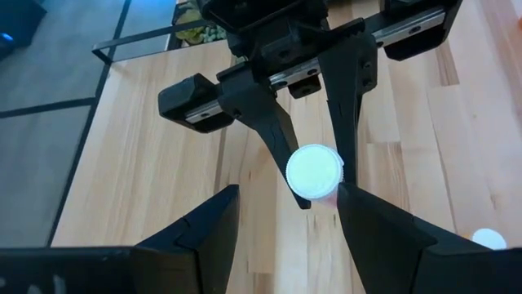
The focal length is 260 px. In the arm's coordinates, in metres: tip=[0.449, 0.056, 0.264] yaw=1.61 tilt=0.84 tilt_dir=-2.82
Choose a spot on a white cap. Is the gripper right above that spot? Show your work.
White cap: at (314, 171)
Going straight down, the gripper lands at: (334, 250)
Error right in the picture ≈ 0.010 m, after correcting for the viewing angle (in raw pixels, the point is left of the landing spot)
Error up in the picture ≈ 0.015 m
Picture right, in the arm's axes = (cos(yaw), sin(yaw)) = (cos(1.61), sin(1.61)) = (-0.039, 0.999)
Picture up, in the arm's axes = (-sin(yaw), cos(yaw)) = (-0.999, -0.039)
Move = error right · picture right + error up · picture up = 0.010 · (-0.039, 0.999) + 0.015 · (-0.999, -0.039) = (-0.015, 0.009) m
Goal = tip + move = (0.449, 0.056) + (-0.015, 0.009) = (0.434, 0.065) m
Distance to move = √((-0.015)² + 0.009²) = 0.017 m
Lined up (within 0.02 m)? 0.017 < 0.02, so yes
